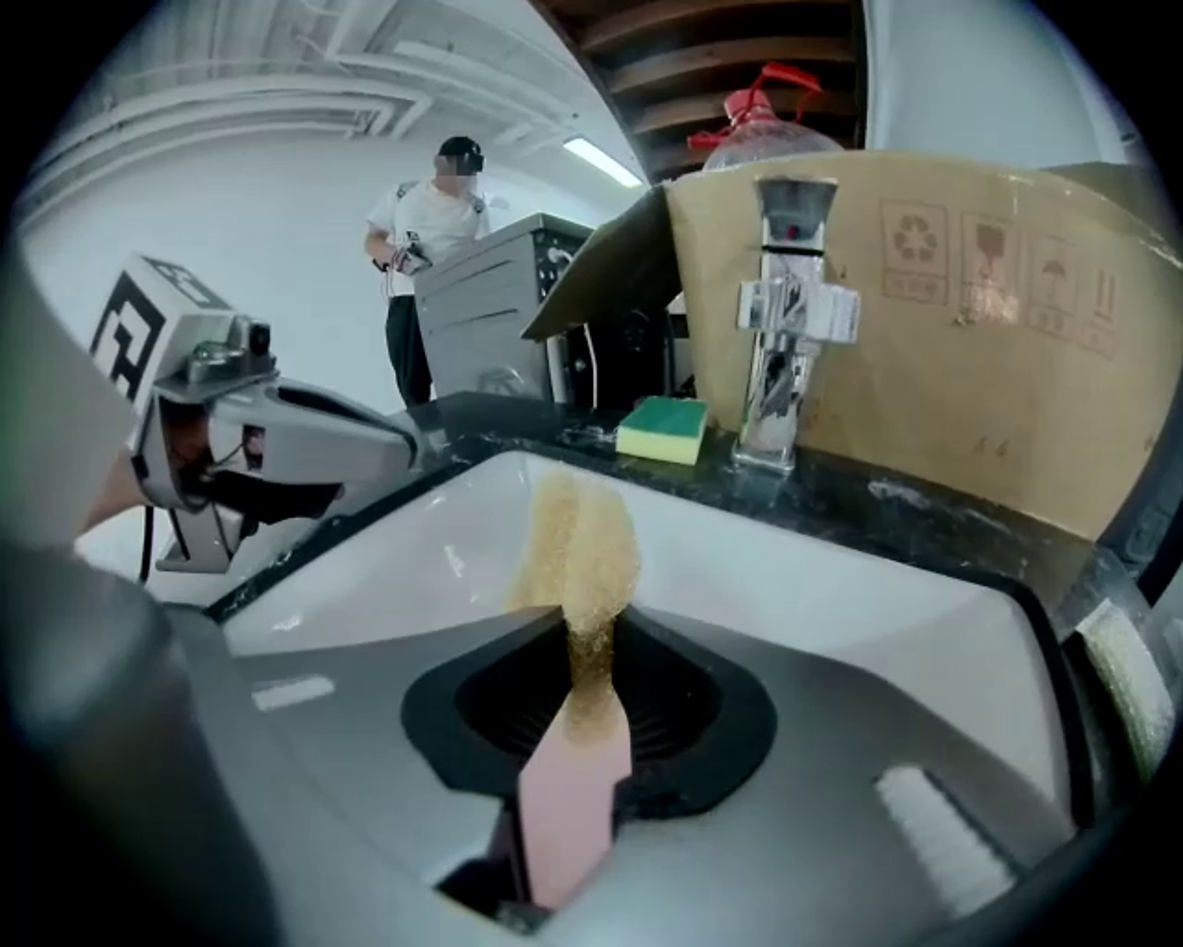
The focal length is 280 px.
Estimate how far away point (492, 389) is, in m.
0.626
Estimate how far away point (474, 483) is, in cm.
24.5
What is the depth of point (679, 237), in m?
0.201
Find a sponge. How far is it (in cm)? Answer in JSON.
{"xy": [662, 430], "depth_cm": 20.0}
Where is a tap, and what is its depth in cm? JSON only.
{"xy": [795, 311], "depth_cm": 13.4}
